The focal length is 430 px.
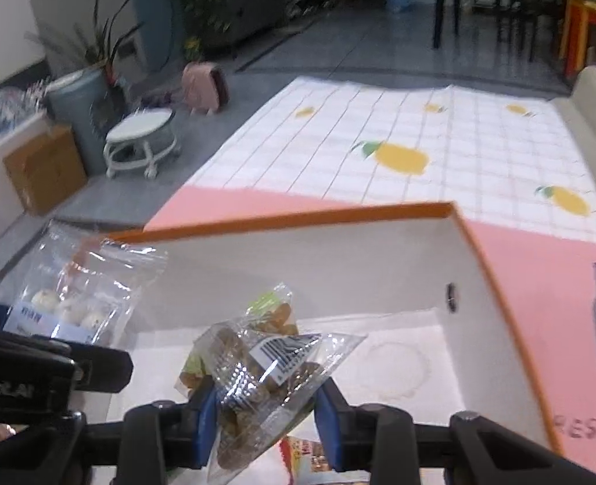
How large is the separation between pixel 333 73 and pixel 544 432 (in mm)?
2410

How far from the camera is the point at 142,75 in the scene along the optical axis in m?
2.394

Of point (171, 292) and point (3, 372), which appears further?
point (171, 292)

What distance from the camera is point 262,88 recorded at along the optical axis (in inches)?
86.34

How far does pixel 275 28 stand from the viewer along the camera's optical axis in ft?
11.589

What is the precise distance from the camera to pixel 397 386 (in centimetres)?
31.6

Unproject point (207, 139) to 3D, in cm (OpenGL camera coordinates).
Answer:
(-36.2, 42.0, -171.2)

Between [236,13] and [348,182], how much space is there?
272.2cm

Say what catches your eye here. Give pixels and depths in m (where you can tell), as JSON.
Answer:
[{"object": "red snack bag", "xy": [305, 459], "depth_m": 0.236}, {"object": "clear nut snack bag", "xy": [265, 363]}, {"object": "checked lemon-print tablecloth", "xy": [392, 136], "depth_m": 0.661}]

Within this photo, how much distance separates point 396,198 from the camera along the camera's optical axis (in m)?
0.523

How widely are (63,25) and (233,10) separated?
1.313 meters

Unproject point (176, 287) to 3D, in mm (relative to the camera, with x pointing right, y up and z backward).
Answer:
(-99, -36, -346)

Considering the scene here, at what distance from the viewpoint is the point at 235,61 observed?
2.733 meters

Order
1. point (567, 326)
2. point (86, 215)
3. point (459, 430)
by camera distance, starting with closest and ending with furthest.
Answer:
1. point (459, 430)
2. point (567, 326)
3. point (86, 215)

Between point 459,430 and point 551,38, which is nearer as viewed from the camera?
point 459,430

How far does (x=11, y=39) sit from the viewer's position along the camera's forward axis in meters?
1.466

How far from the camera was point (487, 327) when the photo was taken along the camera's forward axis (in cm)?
25.4

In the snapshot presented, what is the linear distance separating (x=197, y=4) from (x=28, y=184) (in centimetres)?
183.6
